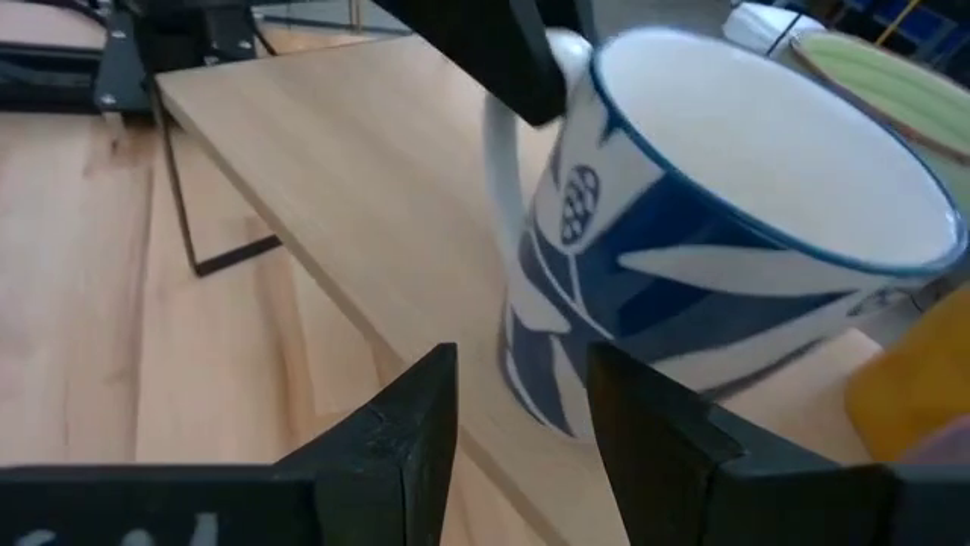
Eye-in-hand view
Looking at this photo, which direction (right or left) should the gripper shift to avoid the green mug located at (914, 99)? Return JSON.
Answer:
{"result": "left"}
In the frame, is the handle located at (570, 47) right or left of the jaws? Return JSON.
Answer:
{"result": "right"}
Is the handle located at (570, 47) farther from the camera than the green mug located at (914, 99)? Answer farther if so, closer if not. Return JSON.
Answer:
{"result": "closer"}
